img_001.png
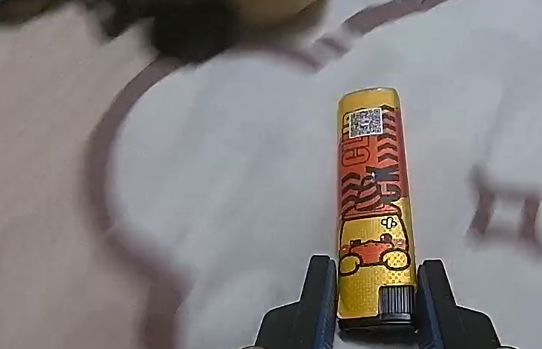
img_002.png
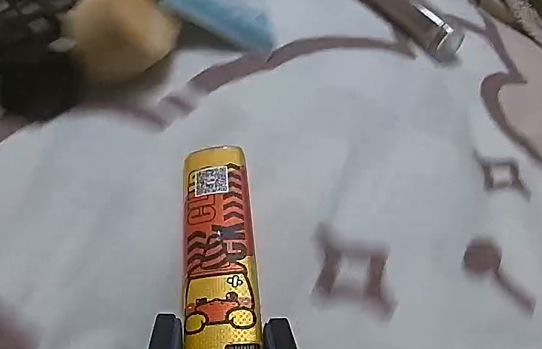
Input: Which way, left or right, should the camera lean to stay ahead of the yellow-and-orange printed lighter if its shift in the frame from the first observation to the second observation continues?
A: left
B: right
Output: A
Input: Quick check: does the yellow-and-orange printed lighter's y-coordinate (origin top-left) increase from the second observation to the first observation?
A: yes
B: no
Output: B
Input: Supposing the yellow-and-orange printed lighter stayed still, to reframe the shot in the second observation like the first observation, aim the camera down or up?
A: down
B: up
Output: A
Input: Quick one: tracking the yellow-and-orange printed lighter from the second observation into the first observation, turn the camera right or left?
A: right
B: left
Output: A
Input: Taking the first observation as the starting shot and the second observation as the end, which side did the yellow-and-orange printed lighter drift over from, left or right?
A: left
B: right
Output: B
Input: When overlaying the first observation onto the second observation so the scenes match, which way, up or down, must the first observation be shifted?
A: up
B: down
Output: B
